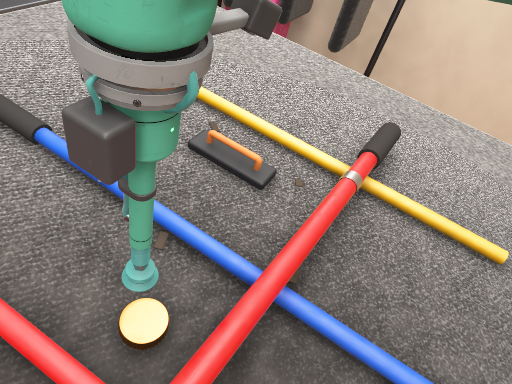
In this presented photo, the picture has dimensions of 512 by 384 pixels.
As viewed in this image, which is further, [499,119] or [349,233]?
[499,119]

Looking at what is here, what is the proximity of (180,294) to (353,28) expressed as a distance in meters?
1.928

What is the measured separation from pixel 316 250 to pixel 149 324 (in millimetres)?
269

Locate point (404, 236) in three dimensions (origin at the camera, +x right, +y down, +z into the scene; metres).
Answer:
(0.253, 0.076, 0.645)

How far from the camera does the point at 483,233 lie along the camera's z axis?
696 millimetres

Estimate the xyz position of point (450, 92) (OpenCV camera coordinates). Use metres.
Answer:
(1.195, -0.611, 2.324)

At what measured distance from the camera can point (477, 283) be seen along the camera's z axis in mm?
607

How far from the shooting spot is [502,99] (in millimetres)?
2205

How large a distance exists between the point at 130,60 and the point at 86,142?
5.2cm

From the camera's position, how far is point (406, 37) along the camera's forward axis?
7.488 feet

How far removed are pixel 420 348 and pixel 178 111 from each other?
0.472 m

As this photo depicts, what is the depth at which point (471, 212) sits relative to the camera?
0.732 meters

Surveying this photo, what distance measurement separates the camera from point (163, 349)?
1.410 ft

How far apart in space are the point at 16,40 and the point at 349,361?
87.4cm

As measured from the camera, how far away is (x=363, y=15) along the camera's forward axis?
205.8cm

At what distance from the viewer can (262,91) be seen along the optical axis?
872 mm

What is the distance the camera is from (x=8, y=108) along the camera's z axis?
601mm

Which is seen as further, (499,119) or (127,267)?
(499,119)

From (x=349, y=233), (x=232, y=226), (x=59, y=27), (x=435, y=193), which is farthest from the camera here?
(x=59, y=27)

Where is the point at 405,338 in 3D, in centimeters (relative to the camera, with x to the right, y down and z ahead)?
(20.1, 19.7, 50.9)

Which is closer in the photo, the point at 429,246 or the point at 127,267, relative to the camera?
the point at 127,267

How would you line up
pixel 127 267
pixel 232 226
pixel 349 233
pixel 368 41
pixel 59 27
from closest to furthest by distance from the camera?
pixel 127 267 → pixel 232 226 → pixel 349 233 → pixel 59 27 → pixel 368 41

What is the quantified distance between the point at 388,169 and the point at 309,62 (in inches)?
16.69
